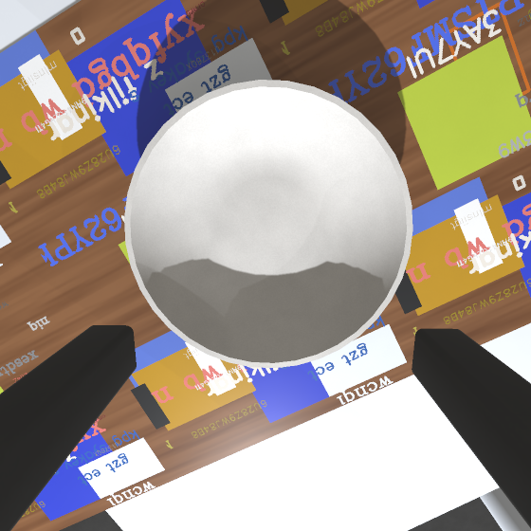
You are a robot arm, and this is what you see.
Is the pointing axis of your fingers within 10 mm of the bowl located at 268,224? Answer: no
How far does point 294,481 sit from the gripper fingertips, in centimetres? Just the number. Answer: 18.5
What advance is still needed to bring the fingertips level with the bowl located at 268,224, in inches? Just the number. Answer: 4.0
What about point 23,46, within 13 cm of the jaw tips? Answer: no
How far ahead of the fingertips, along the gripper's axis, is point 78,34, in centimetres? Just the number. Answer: 10.6
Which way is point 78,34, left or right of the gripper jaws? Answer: left
